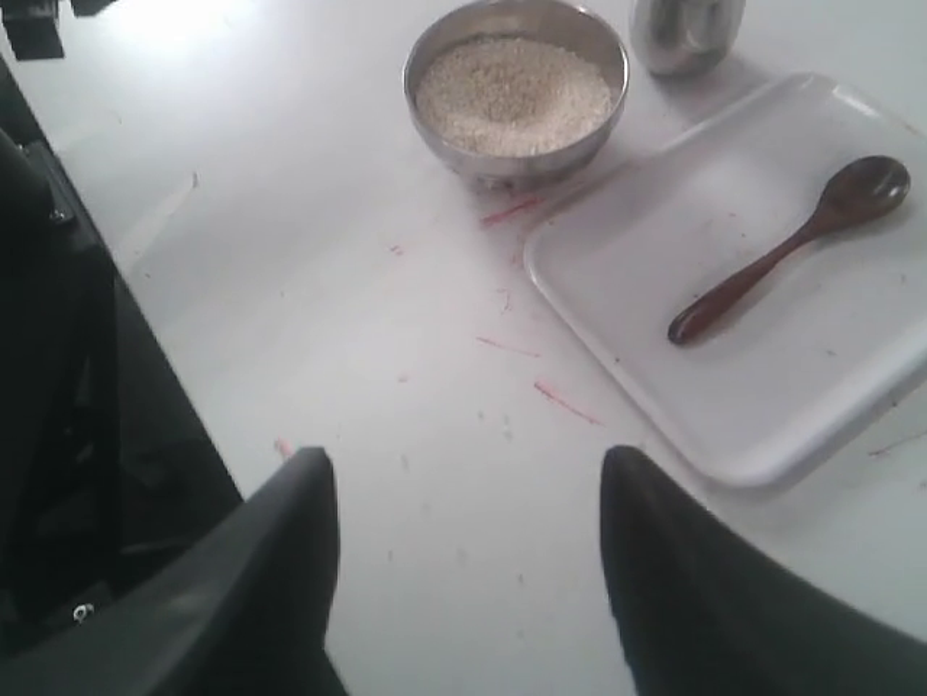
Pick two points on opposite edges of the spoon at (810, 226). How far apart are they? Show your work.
Actual size ≈ 16.4 cm
Edge pixels: (688, 306), (903, 166)
Size in pixels = sqrt((903 - 688)^2 + (306 - 166)^2) = 257 px
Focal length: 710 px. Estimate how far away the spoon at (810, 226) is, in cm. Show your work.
Depth = focal length * actual size / size in pixels = 710 * 16.4 / 257 = 45.3 cm
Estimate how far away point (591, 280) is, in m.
0.452
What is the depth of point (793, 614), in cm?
7.2
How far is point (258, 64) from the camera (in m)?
0.577
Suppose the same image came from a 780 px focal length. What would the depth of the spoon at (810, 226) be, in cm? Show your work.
Depth = focal length * actual size / size in pixels = 780 * 16.4 / 257 = 49.8 cm
